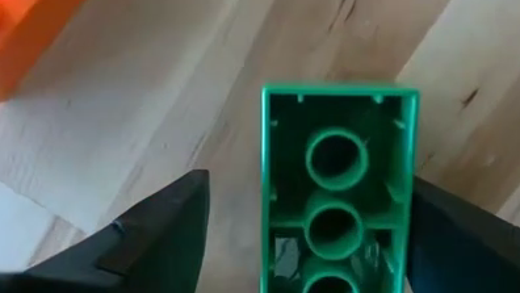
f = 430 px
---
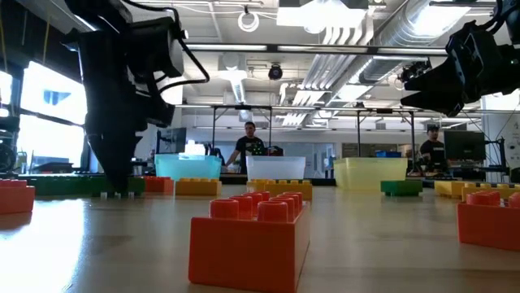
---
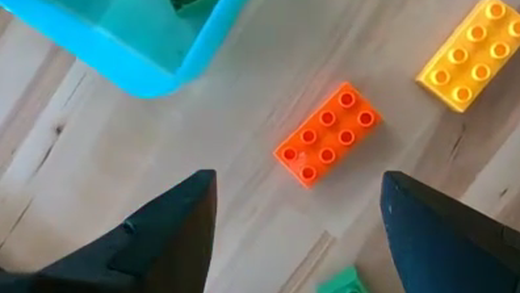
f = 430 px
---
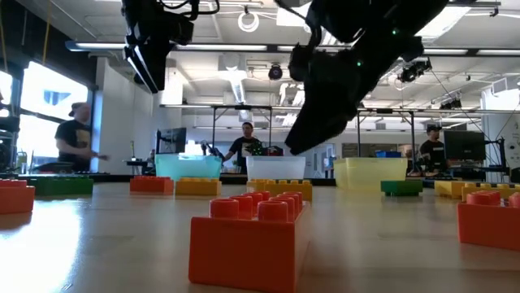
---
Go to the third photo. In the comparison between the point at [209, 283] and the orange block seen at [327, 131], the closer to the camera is the orange block seen at [327, 131].
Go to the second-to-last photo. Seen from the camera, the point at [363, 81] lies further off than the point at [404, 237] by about 178 mm.
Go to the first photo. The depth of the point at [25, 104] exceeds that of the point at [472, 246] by 40 mm.
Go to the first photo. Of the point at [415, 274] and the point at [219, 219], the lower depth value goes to the point at [415, 274].
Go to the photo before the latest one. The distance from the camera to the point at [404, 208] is 94 mm.
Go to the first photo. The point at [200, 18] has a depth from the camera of 104 mm.
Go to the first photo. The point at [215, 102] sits 110 mm from the camera.
